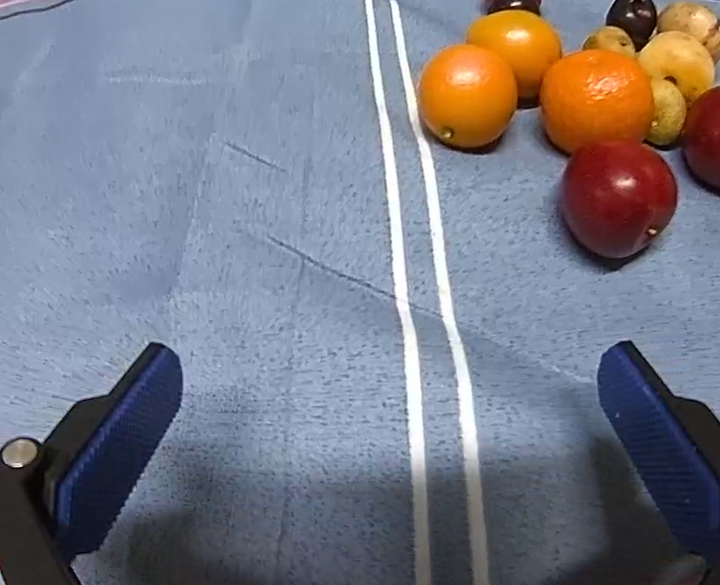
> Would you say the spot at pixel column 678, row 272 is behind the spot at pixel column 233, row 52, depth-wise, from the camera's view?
No
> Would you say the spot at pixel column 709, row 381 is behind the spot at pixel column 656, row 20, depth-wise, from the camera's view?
No
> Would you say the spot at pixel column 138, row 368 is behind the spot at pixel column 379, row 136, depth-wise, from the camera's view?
No
